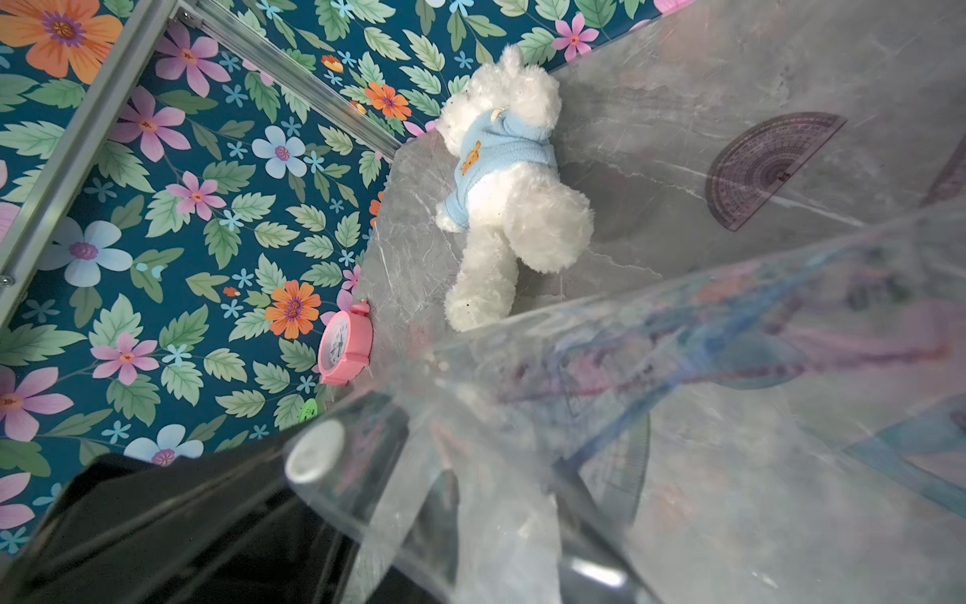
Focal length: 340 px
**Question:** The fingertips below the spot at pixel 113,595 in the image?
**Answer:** No

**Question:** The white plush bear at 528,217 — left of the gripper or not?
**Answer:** No

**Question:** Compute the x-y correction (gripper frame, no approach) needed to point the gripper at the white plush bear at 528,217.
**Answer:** Right: 2.1 cm, up: 2.2 cm

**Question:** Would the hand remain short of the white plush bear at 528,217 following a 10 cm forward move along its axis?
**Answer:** Yes

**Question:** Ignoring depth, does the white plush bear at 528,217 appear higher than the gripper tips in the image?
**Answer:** Yes

